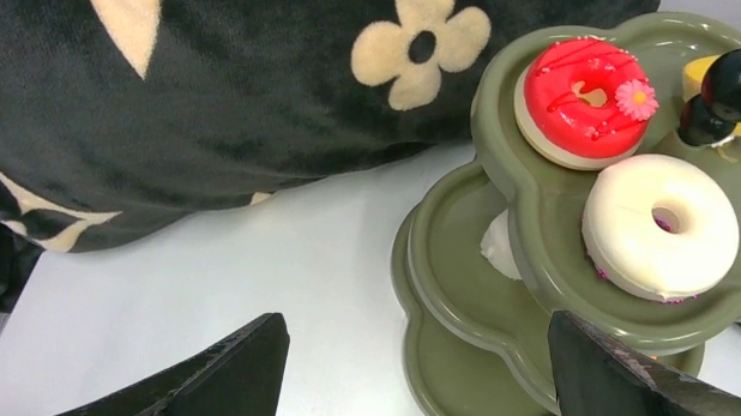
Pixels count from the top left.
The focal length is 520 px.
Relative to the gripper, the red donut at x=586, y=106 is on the right.
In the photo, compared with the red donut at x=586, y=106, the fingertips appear lower.
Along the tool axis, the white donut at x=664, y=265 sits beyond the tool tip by 2 in.
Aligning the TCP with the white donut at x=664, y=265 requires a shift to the right.
